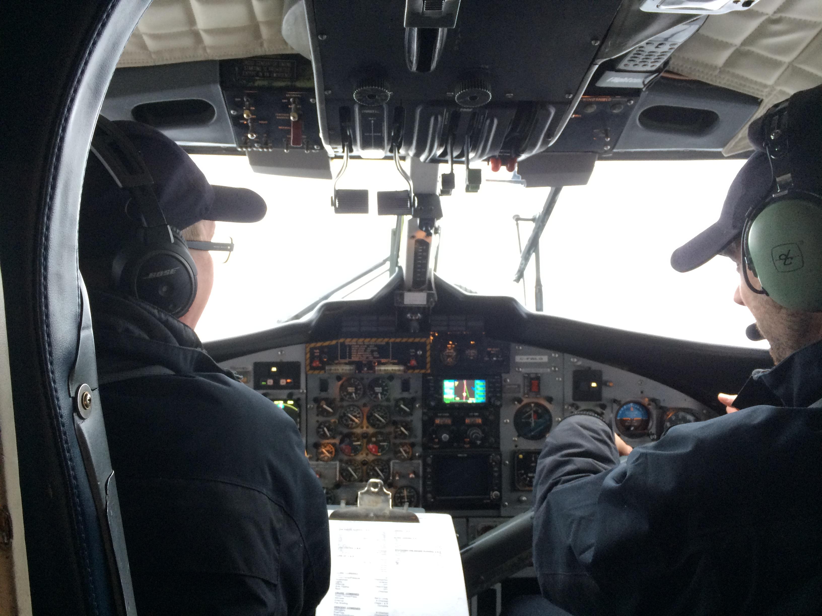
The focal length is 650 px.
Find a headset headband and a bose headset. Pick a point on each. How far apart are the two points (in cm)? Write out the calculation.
Headset headband: at (127, 171), depth ≈ 55.5 cm
Bose headset: at (150, 236), depth ≈ 58.4 cm
Offset across the image ≈ 5.2 cm
Depth offset = 58.4 − 55.5 = 2.9 cm
Total distance = √(offset across the image² + depth offset²) = √(5.2² + 2.9²) = 6.0 cm
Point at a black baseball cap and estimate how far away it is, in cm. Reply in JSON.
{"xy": [167, 186], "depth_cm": 59.7}
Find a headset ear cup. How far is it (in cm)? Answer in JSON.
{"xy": [158, 273], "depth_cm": 59.0}
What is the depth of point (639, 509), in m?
0.58
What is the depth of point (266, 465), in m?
0.50
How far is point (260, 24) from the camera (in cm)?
86.1
